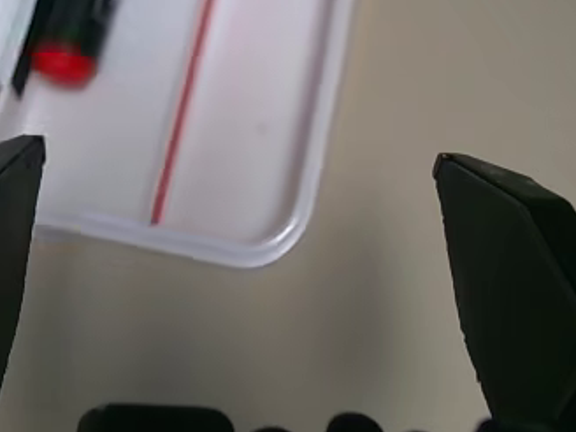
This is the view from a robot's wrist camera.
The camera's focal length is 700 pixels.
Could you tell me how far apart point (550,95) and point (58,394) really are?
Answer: Around 14.9 centimeters.
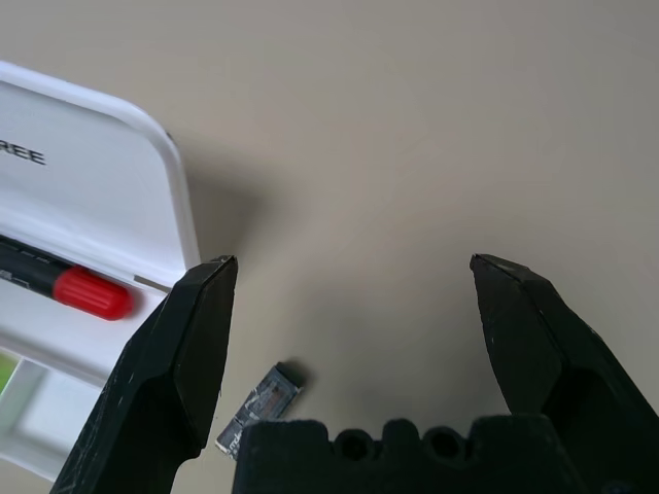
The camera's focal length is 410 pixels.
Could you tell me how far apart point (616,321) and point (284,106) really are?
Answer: Around 19.2 centimeters.
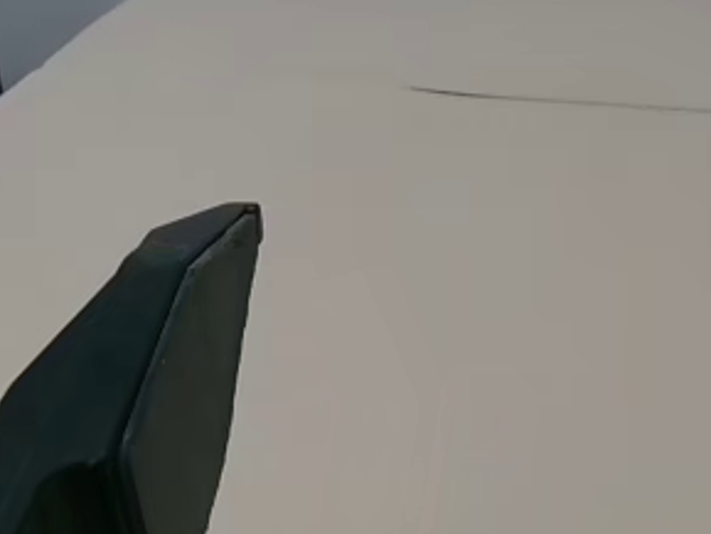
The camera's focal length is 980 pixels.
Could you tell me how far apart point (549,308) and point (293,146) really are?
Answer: Around 15.1 centimeters.
